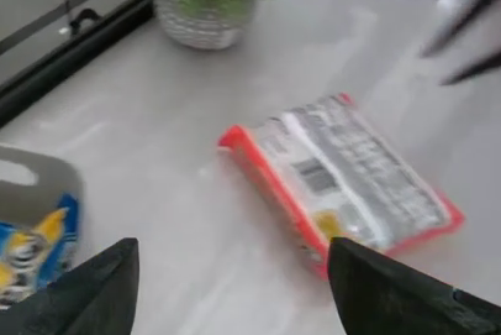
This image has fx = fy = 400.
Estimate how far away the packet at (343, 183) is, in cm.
28.2
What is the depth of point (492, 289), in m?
0.27
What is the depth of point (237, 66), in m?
0.37
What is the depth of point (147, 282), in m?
0.26
